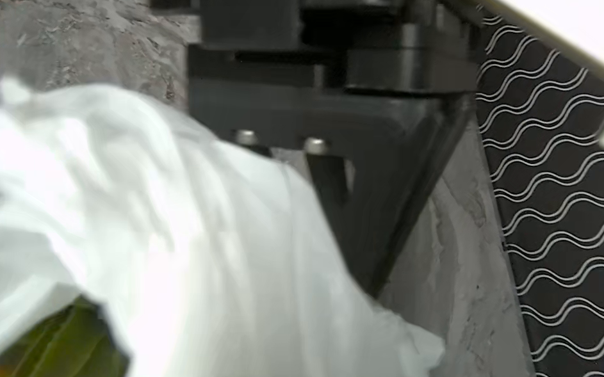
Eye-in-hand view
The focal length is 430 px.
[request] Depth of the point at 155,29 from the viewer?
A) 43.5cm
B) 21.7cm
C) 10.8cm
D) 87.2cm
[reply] A
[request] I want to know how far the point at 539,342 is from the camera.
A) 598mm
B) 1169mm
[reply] A
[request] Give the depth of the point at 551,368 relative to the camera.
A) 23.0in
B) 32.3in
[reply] A
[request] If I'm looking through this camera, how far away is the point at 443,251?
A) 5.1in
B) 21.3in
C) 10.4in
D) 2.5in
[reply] B
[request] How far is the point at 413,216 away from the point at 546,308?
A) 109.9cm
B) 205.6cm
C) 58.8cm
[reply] C
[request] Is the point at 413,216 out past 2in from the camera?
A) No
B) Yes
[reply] B
